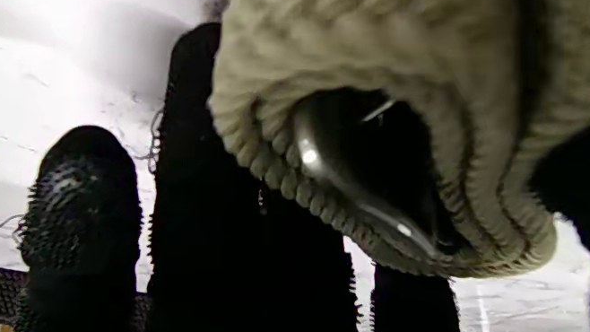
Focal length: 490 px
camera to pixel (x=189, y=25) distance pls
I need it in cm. Depth: 9.8 centimetres.
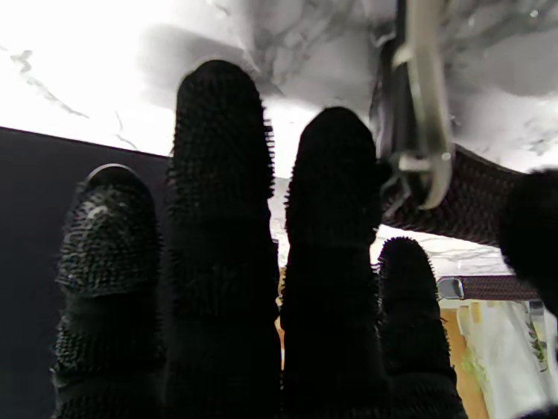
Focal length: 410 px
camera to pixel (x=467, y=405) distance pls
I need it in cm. Depth: 100.7 centimetres.
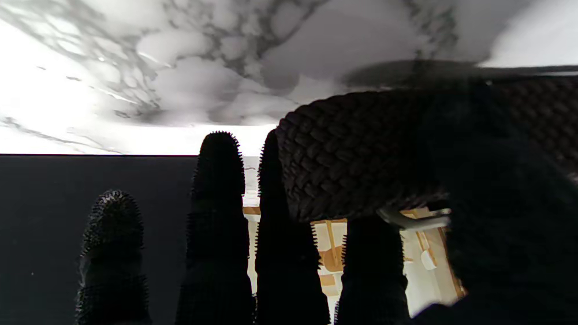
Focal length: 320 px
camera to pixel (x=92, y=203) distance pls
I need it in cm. Depth: 17.8 centimetres.
